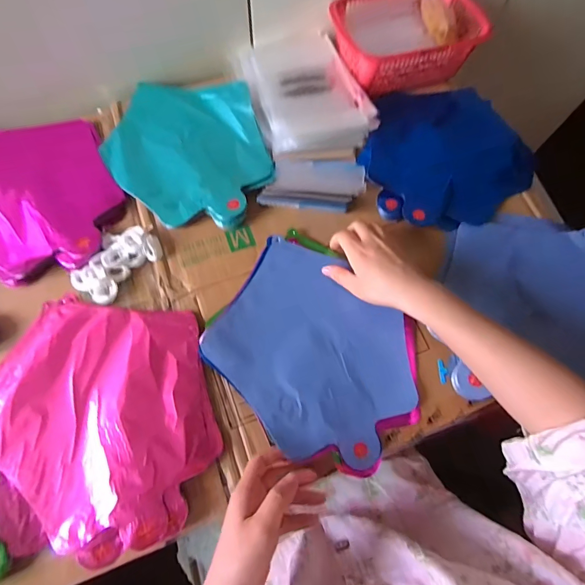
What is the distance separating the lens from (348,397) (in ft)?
1.36

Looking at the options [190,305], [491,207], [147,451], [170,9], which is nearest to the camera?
[147,451]

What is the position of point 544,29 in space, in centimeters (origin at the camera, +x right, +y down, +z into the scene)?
(71.9, -75.0, 105.7)

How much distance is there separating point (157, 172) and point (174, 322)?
213mm

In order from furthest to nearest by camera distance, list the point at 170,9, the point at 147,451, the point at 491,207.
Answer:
the point at 170,9 → the point at 491,207 → the point at 147,451

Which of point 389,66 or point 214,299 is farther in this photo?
point 389,66

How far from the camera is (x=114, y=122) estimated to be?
0.55 m

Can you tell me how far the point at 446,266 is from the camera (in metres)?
0.49

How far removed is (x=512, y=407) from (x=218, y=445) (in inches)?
11.85

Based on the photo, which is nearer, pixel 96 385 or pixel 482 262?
pixel 96 385

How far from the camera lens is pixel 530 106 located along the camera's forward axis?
1.24 meters

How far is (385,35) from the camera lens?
24.54 inches

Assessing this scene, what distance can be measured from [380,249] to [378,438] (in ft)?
0.68

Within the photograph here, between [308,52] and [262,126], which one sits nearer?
[262,126]

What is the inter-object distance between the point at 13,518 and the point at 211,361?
0.24m

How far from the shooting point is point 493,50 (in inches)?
47.15

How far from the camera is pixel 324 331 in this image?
44.1cm

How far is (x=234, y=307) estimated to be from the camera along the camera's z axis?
443 mm

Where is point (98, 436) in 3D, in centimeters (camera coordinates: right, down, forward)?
(-20.1, 15.0, 38.5)

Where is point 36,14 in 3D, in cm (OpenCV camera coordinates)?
(-34.5, -37.4, 49.9)

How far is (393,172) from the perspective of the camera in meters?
0.52

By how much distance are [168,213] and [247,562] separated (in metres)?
0.39

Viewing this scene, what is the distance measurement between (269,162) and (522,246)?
0.35 metres
